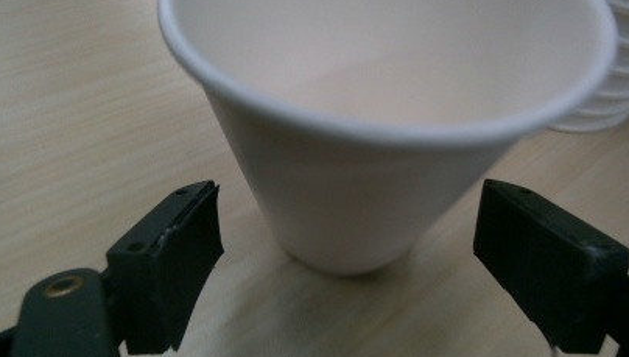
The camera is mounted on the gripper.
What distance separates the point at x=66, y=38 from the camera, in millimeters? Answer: approximately 207 millimeters
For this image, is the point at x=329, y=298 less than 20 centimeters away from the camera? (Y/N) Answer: Y
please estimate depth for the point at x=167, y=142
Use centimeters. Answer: approximately 16.4 centimeters
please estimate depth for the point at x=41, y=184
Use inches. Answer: approximately 5.8 inches
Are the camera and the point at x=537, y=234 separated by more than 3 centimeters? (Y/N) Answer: Y
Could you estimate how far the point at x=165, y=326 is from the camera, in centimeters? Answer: approximately 6.7 centimeters
